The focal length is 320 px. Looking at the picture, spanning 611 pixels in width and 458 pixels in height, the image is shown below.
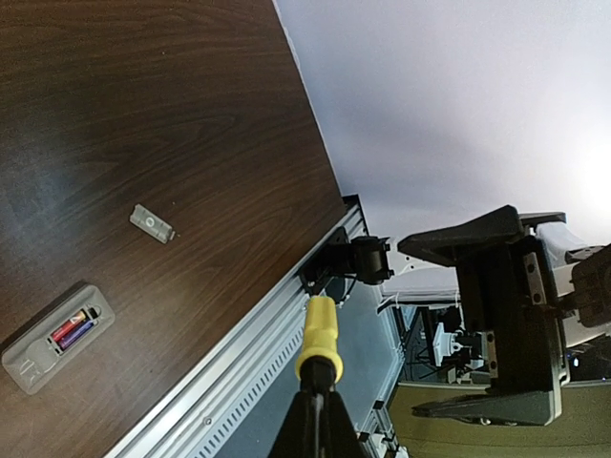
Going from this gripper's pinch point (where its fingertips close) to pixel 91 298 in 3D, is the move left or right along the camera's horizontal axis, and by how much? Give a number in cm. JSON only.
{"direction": "left", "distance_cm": 22.6}

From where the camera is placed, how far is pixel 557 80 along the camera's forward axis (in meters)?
0.469

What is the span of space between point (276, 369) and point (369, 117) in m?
0.565

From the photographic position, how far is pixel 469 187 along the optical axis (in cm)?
66.6

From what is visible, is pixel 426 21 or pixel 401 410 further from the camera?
pixel 401 410

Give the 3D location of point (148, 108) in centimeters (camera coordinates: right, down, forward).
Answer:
(-21.5, -16.9, 35.7)

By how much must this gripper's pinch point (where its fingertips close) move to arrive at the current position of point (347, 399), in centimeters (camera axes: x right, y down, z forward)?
(7.6, 32.3, 59.6)

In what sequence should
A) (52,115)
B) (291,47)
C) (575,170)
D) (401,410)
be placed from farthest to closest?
1. (401,410)
2. (291,47)
3. (575,170)
4. (52,115)

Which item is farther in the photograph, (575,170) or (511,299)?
(575,170)

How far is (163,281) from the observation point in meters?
0.363

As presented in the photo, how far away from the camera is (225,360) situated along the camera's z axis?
42.7cm

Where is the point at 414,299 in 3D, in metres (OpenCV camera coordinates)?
(0.280, 0.169, 0.858)

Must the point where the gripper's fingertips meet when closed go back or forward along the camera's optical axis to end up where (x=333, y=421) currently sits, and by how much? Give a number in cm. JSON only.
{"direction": "back", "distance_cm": 2.0}

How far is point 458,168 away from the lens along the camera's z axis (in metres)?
0.659

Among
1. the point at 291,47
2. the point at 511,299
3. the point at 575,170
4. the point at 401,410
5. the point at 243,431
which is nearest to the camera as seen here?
the point at 511,299

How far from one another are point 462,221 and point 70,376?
2.564 feet

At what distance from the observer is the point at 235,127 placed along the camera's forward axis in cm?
48.9

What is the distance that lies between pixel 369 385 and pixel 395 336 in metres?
0.223

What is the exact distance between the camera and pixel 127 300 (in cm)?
31.9

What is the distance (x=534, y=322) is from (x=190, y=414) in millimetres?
401

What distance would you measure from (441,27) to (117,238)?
0.686m

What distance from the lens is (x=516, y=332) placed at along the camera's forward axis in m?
0.174

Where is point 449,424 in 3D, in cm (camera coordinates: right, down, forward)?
(115.5, 158.9, 228.1)

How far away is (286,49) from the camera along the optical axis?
63.3 centimetres

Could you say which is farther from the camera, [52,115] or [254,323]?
[254,323]

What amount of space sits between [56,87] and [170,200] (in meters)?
0.205

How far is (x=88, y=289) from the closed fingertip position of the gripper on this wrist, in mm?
288
